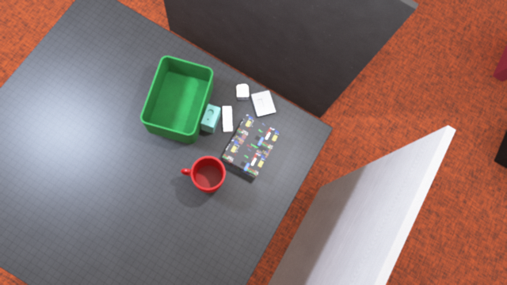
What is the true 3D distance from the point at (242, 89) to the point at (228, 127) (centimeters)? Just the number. 13
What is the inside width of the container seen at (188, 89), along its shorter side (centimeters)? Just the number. 14
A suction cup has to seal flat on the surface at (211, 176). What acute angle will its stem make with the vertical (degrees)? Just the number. 0
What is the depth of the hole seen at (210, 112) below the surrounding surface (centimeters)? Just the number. 1
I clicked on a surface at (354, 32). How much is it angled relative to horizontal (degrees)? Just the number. 90
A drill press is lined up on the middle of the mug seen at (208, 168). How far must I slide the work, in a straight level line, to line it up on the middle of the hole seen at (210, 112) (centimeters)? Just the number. 18
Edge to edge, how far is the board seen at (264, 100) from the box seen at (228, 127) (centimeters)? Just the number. 7
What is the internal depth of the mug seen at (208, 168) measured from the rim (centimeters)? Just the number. 10
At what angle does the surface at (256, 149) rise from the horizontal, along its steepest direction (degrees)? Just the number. 0
